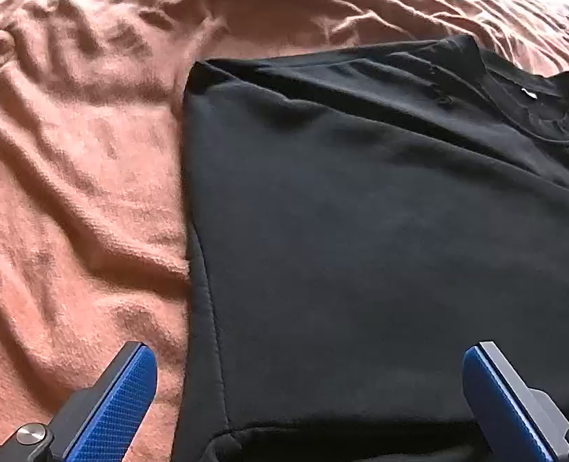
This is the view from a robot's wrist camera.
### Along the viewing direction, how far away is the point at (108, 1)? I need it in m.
0.304 m

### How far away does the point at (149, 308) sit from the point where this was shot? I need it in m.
0.190 m

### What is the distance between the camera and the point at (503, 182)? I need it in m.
0.285 m

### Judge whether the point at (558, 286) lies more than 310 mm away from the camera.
no

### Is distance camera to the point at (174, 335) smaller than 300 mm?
yes

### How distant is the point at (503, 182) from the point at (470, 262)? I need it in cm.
8.9 cm

